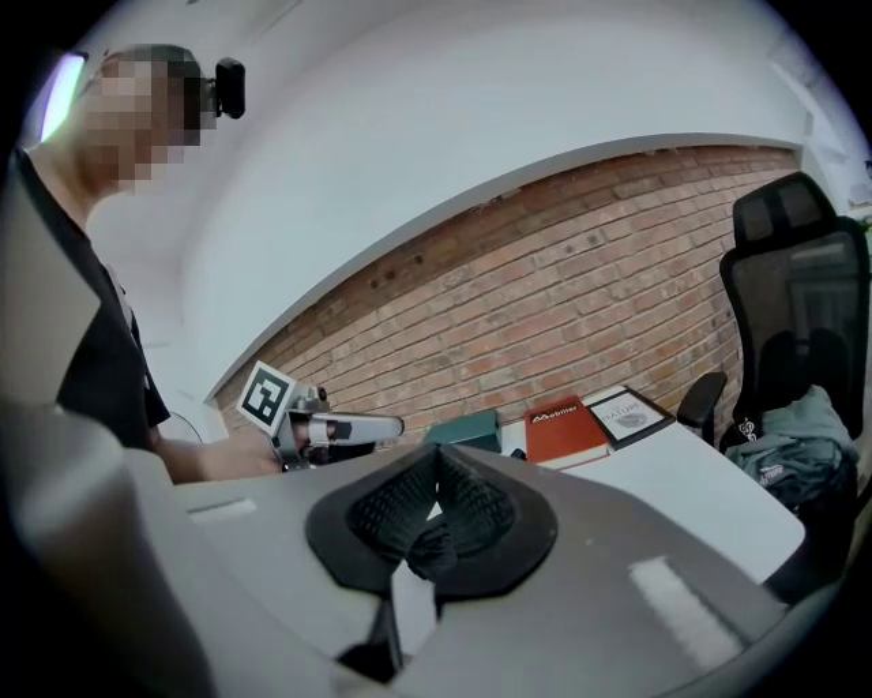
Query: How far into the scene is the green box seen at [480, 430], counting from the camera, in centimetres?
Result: about 54.6 centimeters
